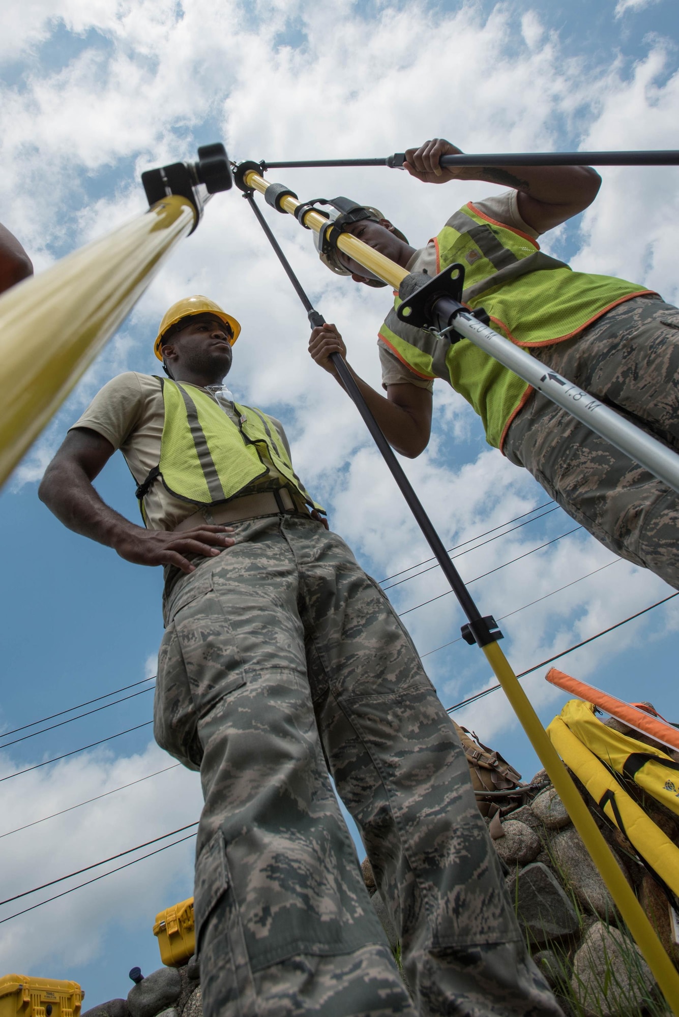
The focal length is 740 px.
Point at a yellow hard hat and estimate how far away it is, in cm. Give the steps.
Pixel: (189, 312)
Edge pixels: (160, 324), (230, 314)
Size in pixels = sqrt((230 - 160)^2 + (324 - 314)^2) = 71 px
Physical size ≈ 24.0 cm
Distance from the camera = focal length * physical size / size in pixels = 740 * 24.0 / 71 = 250.1 cm
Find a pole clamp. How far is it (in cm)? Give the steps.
Pixel: (429, 299)
Edge pixels: (399, 293), (487, 313)
Size in pixels = sqrt((487 - 399)^2 + (313 - 293)^2) = 90 px
Physical size ≈ 17.6 cm
Distance from the camera = focal length * physical size / size in pixels = 740 * 17.6 / 90 = 144.7 cm
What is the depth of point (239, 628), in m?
1.435
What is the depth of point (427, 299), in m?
1.441
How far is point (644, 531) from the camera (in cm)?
152.6
